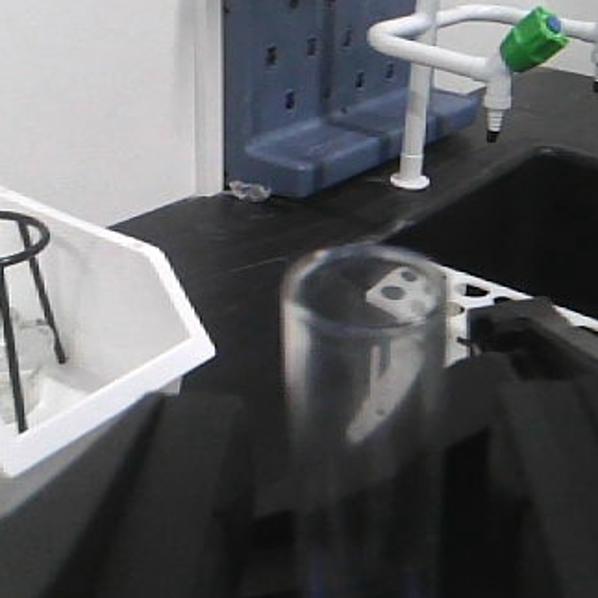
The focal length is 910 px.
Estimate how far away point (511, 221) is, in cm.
115.7
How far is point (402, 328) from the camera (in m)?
0.11
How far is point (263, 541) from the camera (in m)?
0.17
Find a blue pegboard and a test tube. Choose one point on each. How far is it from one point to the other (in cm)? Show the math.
Blue pegboard: at (311, 97), depth ≈ 105.0 cm
Test tube: at (361, 304), depth ≈ 11.0 cm
Offset across the image ≈ 16.5 cm
Depth offset = 105.0 - 11.0 = 94.0 cm
Straight-line distance = √(offset across the image² + depth offset²) = √(16.5² + 94.0²) = 95.4 cm
